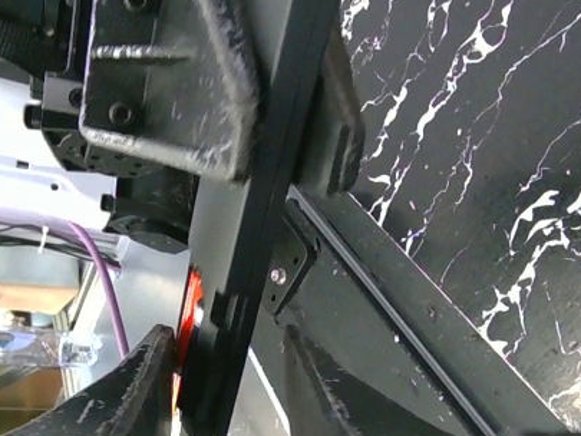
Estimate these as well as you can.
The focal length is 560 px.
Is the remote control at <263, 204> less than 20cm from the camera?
Yes
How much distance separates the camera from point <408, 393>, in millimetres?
About 352mm from the camera.
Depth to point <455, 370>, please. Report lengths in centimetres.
Roughly 33.4cm.
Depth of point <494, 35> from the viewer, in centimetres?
Around 36.2cm.
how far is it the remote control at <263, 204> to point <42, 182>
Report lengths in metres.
About 0.331m apart.
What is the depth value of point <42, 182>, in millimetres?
I'd say 389mm.
